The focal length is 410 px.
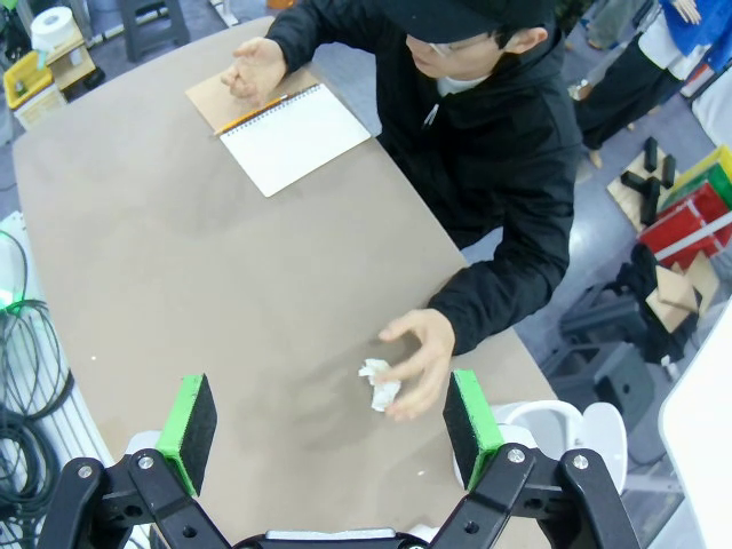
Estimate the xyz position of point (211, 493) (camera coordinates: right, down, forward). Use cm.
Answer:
(-20.4, 27.4, 47.3)

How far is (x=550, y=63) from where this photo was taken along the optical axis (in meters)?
0.50

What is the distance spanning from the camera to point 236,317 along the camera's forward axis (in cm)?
54.9

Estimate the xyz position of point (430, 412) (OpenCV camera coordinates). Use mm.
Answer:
(89, 177, 555)

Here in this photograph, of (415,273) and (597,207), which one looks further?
(597,207)

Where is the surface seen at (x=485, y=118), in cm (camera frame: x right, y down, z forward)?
(17.9, -25.0, 57.6)

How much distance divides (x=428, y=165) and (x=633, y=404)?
3.445 feet

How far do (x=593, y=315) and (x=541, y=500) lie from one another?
62.92 inches

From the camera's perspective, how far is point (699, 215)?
143.7 cm

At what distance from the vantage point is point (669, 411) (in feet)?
2.05

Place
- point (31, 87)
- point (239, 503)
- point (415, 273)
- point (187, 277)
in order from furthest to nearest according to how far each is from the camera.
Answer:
point (31, 87) > point (415, 273) > point (187, 277) > point (239, 503)

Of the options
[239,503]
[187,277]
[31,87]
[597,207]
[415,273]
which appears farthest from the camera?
[597,207]

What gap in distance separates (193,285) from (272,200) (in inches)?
6.79

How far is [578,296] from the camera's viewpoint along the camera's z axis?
5.595 ft

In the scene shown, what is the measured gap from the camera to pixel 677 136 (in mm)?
2262

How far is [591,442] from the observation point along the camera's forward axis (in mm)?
414

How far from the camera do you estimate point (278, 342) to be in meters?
0.55

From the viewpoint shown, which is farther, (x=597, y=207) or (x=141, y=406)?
(x=597, y=207)

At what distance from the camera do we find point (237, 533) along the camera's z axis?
0.46m

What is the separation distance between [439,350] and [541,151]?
325 mm

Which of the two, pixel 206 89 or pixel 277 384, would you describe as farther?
pixel 206 89

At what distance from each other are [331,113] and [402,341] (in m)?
0.40

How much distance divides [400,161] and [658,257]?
1620 millimetres
